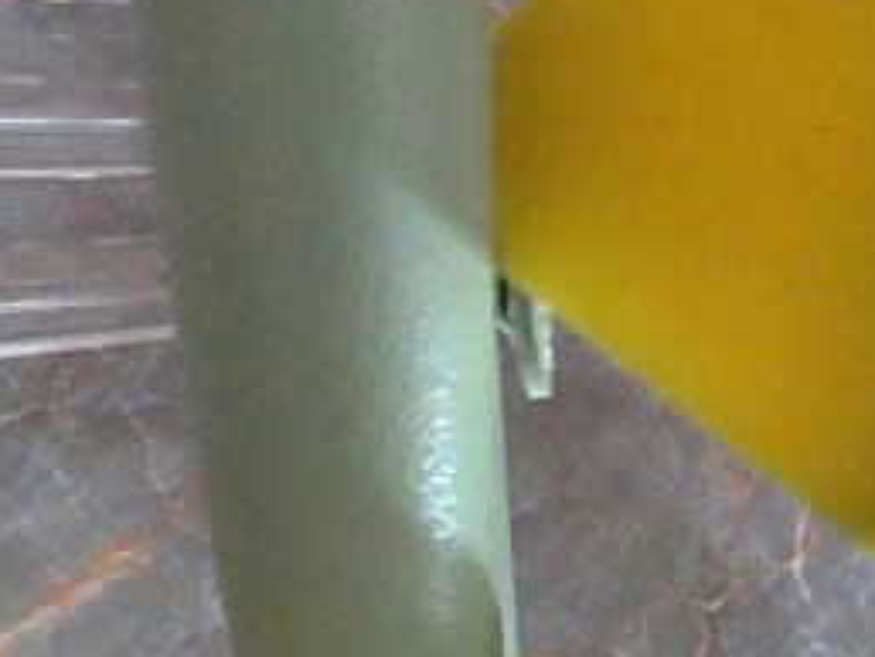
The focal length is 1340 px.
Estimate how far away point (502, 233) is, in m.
0.073
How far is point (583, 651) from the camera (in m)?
0.303
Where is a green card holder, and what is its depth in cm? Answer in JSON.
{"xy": [318, 117], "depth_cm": 5.5}
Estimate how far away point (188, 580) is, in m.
0.252
